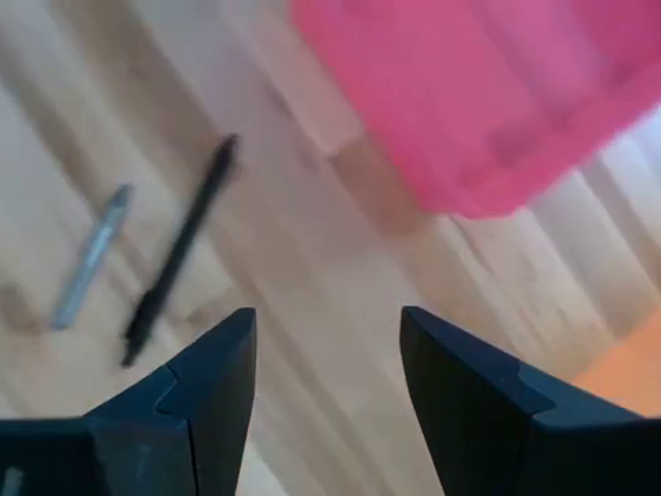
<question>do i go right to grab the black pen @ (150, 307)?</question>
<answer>No</answer>
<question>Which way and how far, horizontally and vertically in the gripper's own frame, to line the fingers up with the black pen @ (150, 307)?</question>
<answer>To center the black pen @ (150, 307) on the tool axis, the gripper moves 9 centimeters to the left and 6 centimeters down.</answer>
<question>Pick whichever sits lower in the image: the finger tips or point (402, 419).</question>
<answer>In the image, point (402, 419) appears lower than the finger tips.</answer>
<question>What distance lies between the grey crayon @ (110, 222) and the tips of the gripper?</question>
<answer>The straight-line distance between the gripper tips and the grey crayon @ (110, 222) is 19 centimeters.</answer>
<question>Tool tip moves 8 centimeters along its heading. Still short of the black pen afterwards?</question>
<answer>Yes</answer>
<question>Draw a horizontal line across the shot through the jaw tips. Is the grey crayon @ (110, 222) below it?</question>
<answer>No.</answer>
